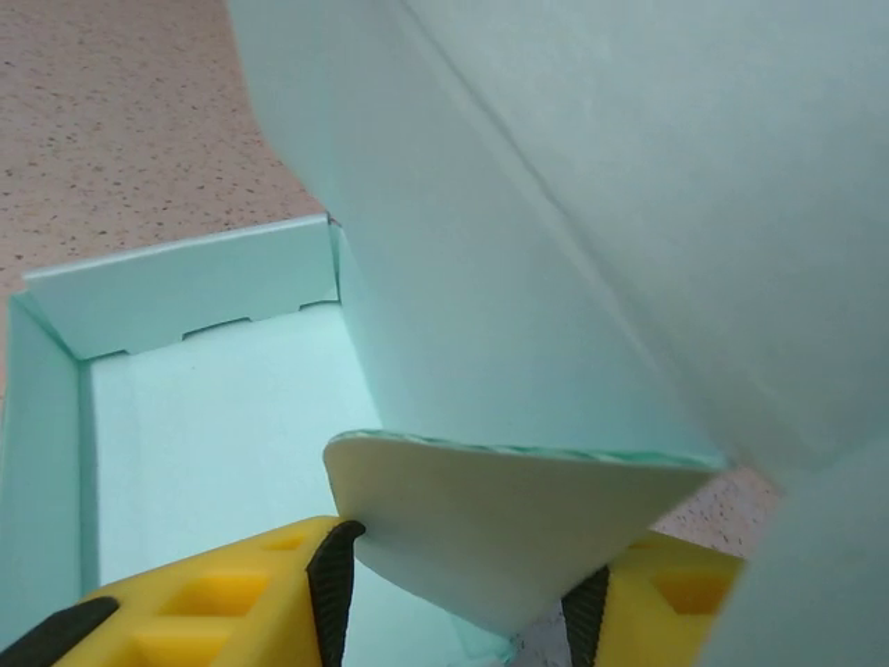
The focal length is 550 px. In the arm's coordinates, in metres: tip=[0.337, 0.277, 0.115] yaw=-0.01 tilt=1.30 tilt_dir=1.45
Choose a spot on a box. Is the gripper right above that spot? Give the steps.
Box: at (196, 418)
Where the gripper would land: (450, 546)
Gap right in the image ≈ -0.061 m
Gap up in the image ≈ 0.082 m
Image right, in the arm's axes = (cos(yaw), sin(yaw)) = (cos(-0.01), sin(-0.01)) = (1.000, -0.010)
Image up, in the arm's axes = (-sin(yaw), cos(yaw)) = (0.010, 1.000)
Move = gap right × image right + gap up × image up = -0.061 × (1.000, -0.010) + 0.082 × (0.010, 1.000) = (-0.060, 0.083) m
Goal = tip + move = (0.337, 0.277) + (-0.060, 0.083) = (0.277, 0.360) m
Distance to move = √((-0.060)² + 0.083²) = 0.102 m
Lined up (within 0.02 m)? 0.102 ≥ 0.02, so no
